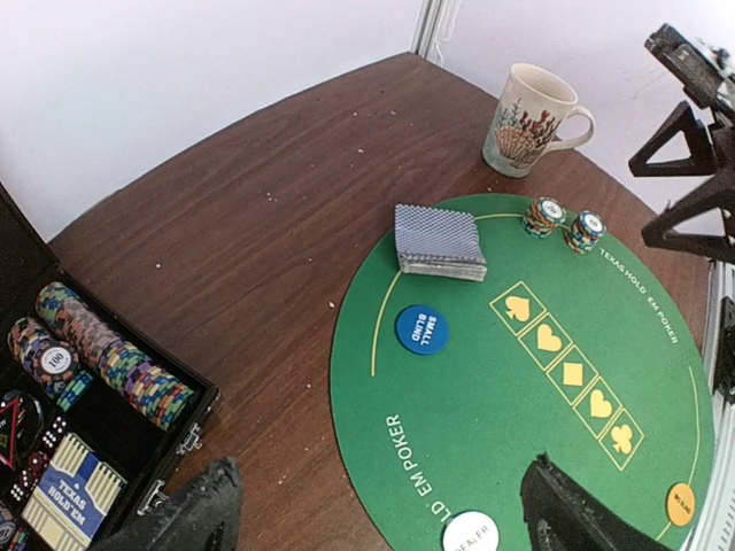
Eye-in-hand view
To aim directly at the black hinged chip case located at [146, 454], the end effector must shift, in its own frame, down.
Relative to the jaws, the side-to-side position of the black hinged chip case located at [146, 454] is 7.1in left.
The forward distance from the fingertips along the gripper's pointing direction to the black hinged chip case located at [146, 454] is 3.9in.
